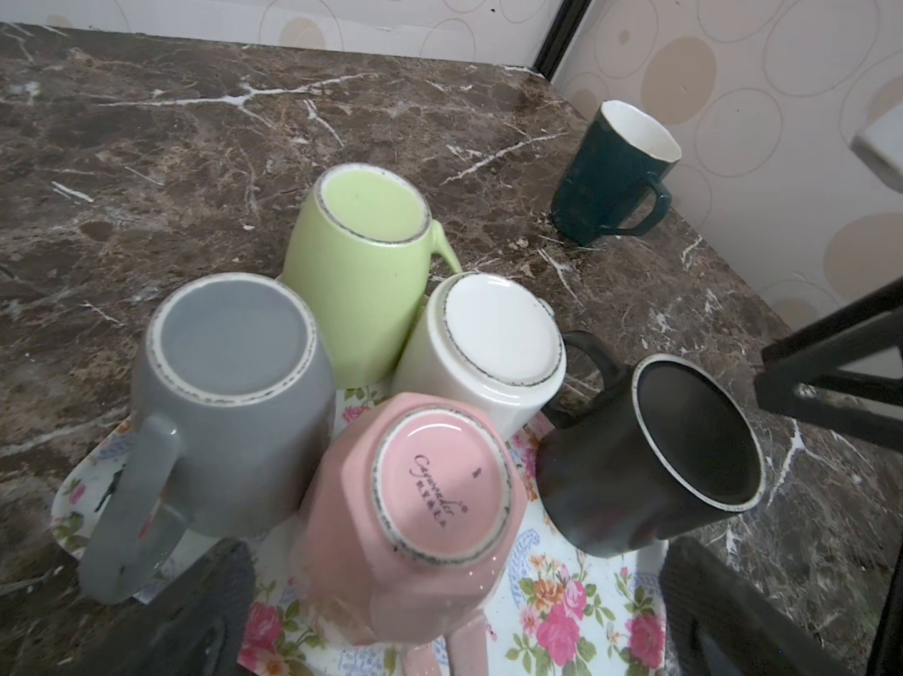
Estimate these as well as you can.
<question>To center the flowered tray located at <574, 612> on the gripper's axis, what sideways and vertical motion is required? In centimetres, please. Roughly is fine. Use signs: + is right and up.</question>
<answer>+7, -15</answer>
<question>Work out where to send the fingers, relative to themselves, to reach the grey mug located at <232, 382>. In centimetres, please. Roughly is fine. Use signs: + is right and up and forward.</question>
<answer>-7, +1, +5</answer>
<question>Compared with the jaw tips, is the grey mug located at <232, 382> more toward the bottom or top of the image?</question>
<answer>top</answer>
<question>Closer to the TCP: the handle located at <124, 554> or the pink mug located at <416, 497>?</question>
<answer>pink mug</answer>
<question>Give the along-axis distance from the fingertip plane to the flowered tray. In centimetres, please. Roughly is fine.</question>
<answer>8</answer>
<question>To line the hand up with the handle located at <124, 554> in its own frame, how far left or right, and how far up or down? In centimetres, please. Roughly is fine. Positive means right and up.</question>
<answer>-11, -4</answer>
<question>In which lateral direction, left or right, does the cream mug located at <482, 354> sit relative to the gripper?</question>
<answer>right</answer>
